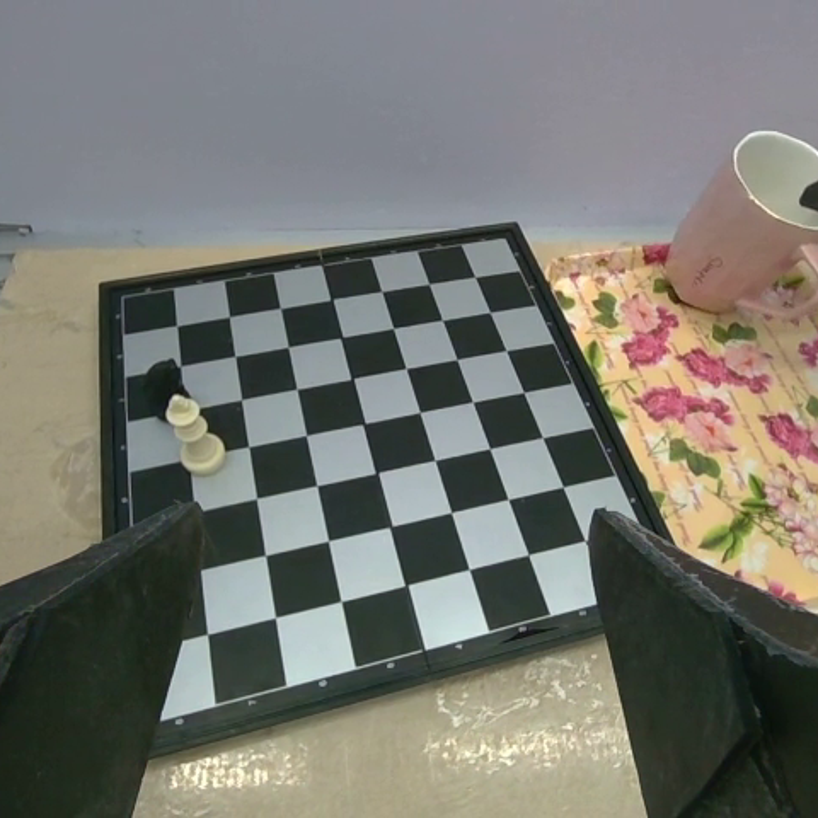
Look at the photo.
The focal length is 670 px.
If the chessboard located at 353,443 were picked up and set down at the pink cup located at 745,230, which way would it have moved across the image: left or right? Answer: Right.
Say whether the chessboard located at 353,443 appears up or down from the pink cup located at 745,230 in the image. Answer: Down.
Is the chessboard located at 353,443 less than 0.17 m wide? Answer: No.
